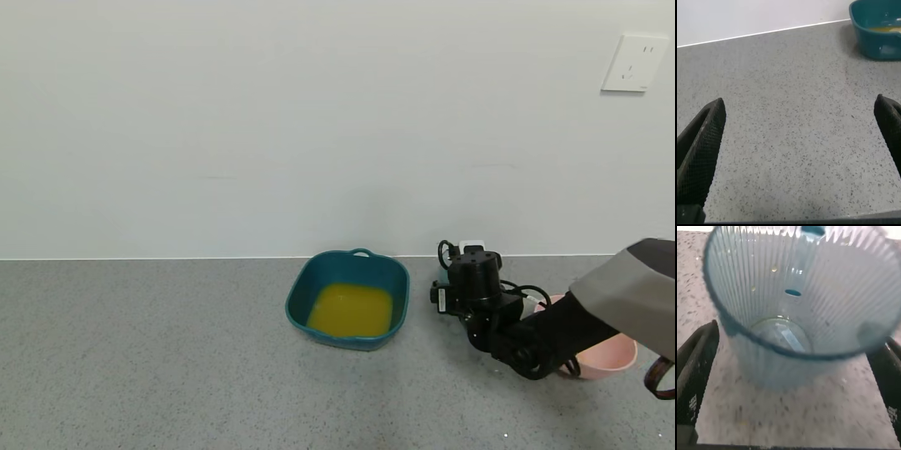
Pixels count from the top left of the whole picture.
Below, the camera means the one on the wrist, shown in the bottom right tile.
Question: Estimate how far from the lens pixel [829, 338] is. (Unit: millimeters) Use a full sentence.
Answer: Pixel [829, 338] appears at a camera distance of 158 millimeters.

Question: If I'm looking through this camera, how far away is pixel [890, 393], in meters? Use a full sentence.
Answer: From the viewpoint of this photo, pixel [890, 393] is 0.10 meters away.

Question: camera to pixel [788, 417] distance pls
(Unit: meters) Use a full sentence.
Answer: The depth of pixel [788, 417] is 0.16 meters.

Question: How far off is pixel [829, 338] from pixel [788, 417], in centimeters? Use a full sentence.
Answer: The Euclidean distance from pixel [788, 417] to pixel [829, 338] measures 7 centimeters.

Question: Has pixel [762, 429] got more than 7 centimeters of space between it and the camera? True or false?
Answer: True.

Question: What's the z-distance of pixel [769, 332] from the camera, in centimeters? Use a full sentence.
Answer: Relative to the camera, pixel [769, 332] sits at a depth of 18 centimeters.

